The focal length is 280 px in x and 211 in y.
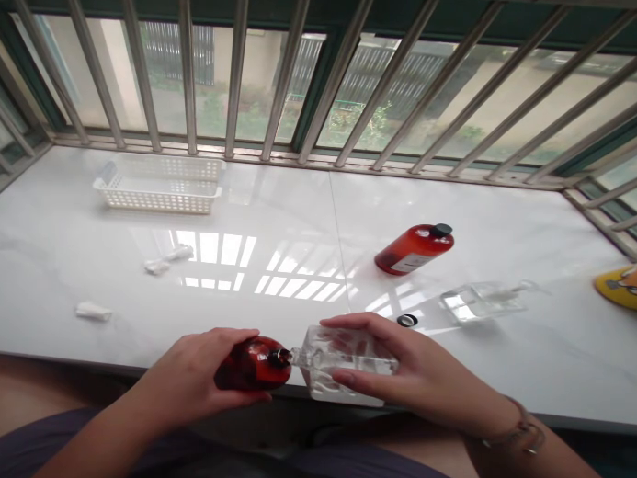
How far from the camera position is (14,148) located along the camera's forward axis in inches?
20.96

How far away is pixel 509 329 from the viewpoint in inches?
23.66

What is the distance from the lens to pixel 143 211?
1.761 ft

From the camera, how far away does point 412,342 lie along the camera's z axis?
0.30 meters

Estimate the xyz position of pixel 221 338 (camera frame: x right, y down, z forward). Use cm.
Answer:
(-10.2, 14.3, 28.7)

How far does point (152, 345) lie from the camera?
0.38m

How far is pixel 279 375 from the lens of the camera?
1.018ft

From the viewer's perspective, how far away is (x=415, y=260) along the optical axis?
0.56m

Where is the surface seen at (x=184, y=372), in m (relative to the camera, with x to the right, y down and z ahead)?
(-0.130, 0.179, 0.252)

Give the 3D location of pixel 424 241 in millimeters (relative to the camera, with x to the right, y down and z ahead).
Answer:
(160, 7, 547)

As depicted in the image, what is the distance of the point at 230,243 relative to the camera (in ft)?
3.76

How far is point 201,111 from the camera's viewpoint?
3522 mm
